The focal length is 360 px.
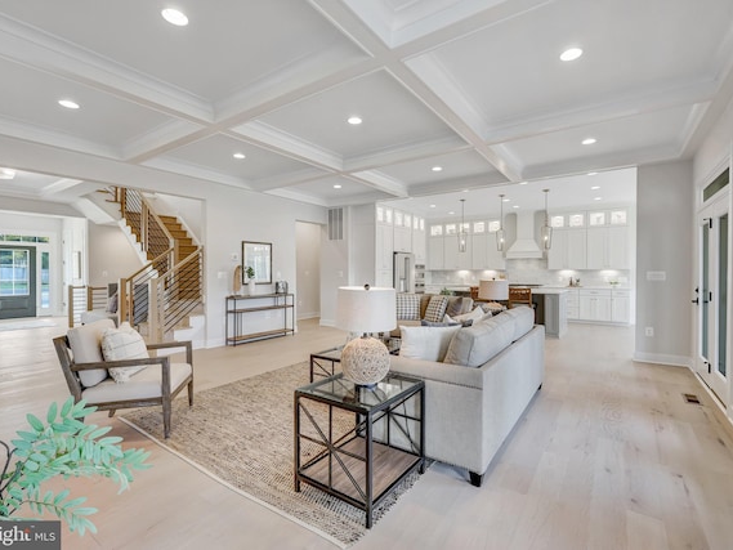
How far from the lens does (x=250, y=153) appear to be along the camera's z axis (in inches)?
197

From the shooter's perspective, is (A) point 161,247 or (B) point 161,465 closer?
(B) point 161,465

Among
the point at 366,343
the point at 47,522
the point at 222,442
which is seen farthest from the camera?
the point at 222,442

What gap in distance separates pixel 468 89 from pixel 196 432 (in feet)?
11.9

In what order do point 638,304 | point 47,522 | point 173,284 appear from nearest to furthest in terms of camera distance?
point 47,522
point 638,304
point 173,284

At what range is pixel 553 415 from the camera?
308 centimetres

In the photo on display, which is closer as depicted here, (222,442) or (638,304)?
(222,442)

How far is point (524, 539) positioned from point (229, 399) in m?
2.79

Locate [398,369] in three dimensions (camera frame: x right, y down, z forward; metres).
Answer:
(0.23, 0.65, 2.46)

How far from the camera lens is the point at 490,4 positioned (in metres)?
1.98

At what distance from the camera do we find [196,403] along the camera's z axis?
3.46m

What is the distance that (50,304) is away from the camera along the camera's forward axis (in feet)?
32.9

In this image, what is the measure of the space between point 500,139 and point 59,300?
1171 centimetres

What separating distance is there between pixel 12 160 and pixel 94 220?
5799 millimetres

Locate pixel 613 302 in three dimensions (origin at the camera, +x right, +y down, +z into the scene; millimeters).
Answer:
(5550, 604, 7765)

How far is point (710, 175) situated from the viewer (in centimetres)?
352

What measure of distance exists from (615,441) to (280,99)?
379cm

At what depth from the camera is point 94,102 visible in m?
3.55

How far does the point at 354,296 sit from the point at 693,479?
7.75 feet

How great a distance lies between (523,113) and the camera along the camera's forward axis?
11.8ft

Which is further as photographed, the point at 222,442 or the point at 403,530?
the point at 222,442

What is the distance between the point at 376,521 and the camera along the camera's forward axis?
6.05ft

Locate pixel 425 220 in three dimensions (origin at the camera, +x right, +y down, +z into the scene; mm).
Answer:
(1766, -1589, 10462)
